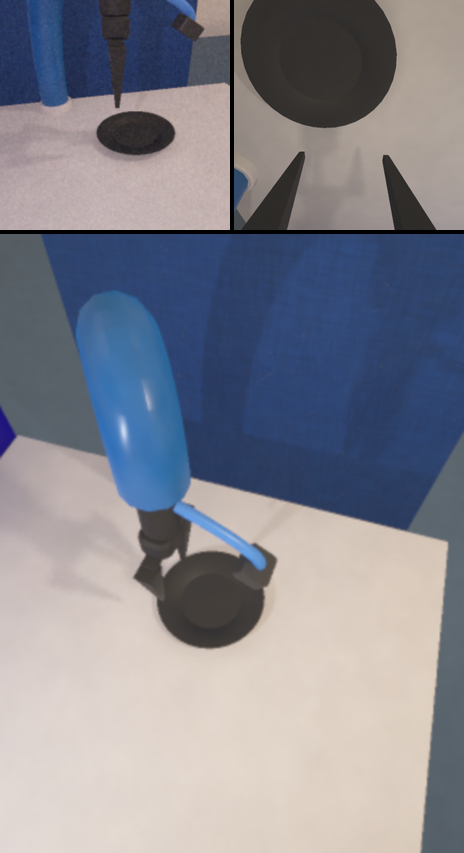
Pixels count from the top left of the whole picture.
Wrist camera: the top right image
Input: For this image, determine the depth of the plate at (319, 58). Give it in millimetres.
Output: Approx. 211 millimetres.
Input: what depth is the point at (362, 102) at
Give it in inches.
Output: Approx. 9 inches.
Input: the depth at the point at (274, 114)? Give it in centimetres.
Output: Approx. 26 centimetres.
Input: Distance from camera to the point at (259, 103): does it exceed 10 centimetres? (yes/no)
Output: Yes.
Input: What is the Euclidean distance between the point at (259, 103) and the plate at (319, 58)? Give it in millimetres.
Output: Approx. 109 millimetres.
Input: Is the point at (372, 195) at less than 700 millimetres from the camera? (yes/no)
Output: Yes.
